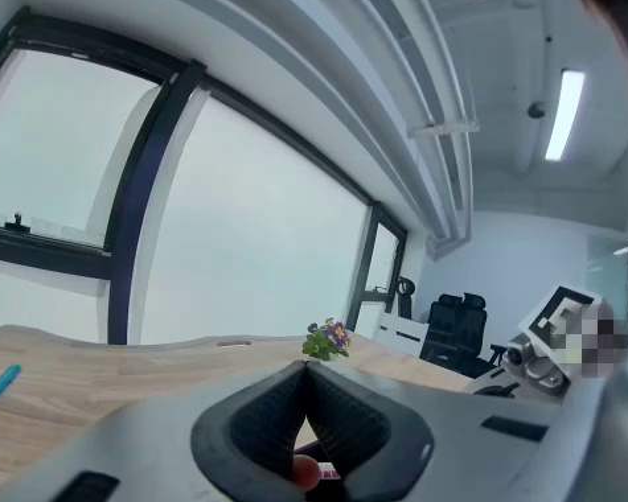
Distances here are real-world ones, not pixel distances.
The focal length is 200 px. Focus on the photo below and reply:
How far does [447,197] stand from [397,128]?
1.03 m

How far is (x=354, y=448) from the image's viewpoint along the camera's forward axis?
0.06 meters

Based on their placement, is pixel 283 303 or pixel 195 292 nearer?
pixel 195 292

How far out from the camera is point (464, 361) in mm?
1644

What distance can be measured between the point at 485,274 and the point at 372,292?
2087mm

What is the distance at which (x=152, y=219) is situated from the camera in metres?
0.66

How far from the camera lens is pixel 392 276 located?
239.2cm

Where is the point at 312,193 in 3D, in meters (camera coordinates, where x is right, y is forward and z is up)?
(-0.006, 1.297, 0.381)

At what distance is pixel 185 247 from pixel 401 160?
157.5 cm

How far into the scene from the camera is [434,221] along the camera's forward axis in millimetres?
2420

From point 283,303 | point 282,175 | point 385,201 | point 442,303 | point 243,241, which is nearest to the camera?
point 243,241

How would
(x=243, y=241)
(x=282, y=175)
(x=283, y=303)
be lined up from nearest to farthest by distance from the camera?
1. (x=243, y=241)
2. (x=282, y=175)
3. (x=283, y=303)

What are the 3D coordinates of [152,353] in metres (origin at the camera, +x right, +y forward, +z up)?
(-0.402, 0.370, -0.252)

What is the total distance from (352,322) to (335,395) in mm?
1752

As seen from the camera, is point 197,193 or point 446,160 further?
point 446,160

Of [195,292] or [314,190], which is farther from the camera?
[314,190]

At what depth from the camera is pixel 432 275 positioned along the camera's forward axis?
2.97 metres

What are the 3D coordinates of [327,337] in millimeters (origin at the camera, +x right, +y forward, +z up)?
(37, 496, -228)

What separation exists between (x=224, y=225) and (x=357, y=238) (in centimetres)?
117.8

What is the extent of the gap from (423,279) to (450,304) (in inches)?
28.44

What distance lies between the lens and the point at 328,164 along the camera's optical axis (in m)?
1.29

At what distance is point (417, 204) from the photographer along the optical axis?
1908 millimetres

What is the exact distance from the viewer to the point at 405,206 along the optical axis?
1.74 meters
